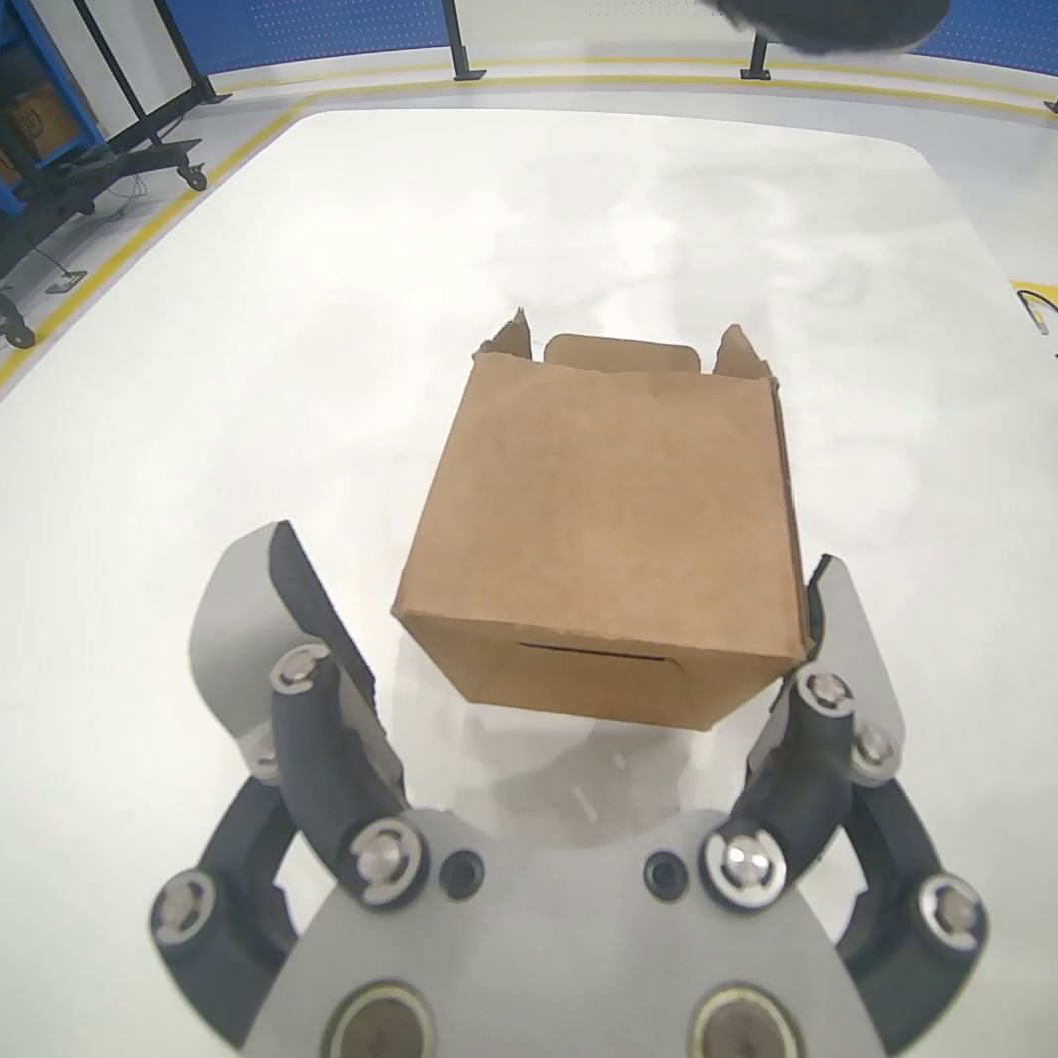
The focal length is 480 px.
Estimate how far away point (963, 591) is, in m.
0.180
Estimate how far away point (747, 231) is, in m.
0.317
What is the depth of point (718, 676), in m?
0.102
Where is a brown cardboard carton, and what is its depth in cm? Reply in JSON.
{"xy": [600, 522], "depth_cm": 10.3}
